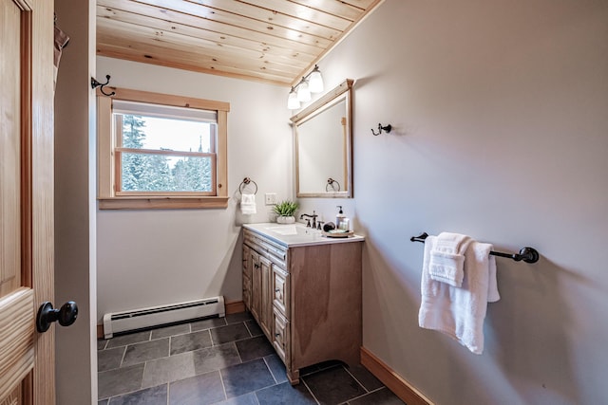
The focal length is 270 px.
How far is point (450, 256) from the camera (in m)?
1.165
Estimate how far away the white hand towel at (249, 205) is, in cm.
272.9
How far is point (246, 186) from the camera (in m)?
2.793
